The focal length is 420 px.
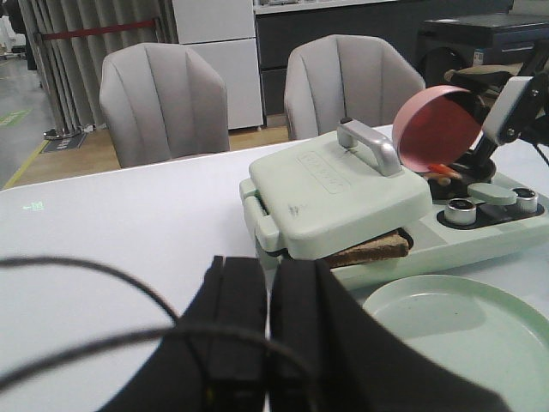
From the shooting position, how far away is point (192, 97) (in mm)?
1743

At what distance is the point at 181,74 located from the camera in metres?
1.72

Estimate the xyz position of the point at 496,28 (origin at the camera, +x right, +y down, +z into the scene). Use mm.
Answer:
(996, -712, 1912)

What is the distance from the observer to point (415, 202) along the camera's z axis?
435 millimetres

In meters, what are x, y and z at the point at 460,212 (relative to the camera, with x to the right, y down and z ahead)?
(0.213, 0.029, 0.487)

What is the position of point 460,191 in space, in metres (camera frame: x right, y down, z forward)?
(0.238, 0.006, 0.545)

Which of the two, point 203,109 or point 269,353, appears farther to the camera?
point 203,109

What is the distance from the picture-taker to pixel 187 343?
0.07 meters

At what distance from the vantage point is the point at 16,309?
0.51 metres

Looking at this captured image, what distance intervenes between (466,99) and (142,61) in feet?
4.67

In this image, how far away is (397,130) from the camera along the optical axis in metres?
0.61

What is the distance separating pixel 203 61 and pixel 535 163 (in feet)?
4.33

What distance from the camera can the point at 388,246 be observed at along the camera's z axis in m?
0.43

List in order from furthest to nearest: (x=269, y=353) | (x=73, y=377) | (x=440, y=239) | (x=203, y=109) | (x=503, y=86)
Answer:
(x=203, y=109)
(x=503, y=86)
(x=440, y=239)
(x=73, y=377)
(x=269, y=353)

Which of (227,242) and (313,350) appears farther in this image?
(227,242)

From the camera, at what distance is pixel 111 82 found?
5.172 feet

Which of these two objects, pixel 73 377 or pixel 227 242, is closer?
pixel 73 377

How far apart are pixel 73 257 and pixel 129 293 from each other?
14.5cm

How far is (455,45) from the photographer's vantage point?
2142mm

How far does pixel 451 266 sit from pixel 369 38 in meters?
1.17

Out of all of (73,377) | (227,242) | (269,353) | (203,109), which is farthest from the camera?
(203,109)

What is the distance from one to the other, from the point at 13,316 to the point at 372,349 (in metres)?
0.55

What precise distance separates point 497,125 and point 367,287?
8.89 inches
